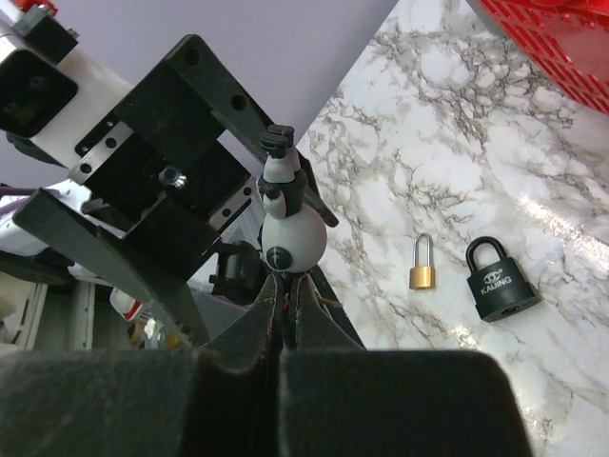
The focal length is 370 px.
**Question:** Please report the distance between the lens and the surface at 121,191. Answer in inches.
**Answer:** That's 8.7 inches.

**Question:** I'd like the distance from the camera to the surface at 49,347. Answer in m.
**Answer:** About 2.365 metres.

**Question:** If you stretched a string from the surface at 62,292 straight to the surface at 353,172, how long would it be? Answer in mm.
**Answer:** They're about 2812 millimetres apart.

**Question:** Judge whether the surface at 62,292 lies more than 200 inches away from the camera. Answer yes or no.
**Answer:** No.

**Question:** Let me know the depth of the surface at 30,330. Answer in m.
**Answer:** Roughly 2.094 metres.

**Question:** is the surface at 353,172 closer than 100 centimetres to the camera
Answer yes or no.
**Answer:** Yes.

